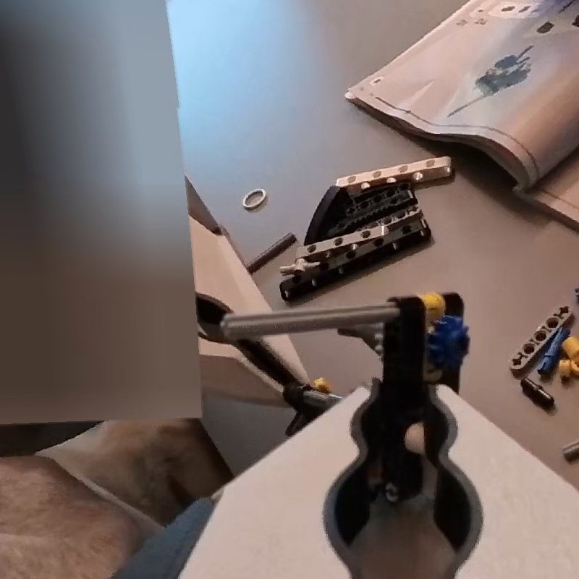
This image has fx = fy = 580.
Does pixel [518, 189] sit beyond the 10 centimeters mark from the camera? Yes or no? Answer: Yes
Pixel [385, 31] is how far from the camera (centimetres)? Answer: Around 48.2 centimeters
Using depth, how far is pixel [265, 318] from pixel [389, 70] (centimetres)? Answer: Around 32.1 centimeters
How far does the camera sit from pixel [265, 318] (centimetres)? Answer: Around 16.0 centimeters
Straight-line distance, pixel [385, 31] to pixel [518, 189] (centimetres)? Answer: Around 22.5 centimeters
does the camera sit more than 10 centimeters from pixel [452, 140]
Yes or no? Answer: Yes
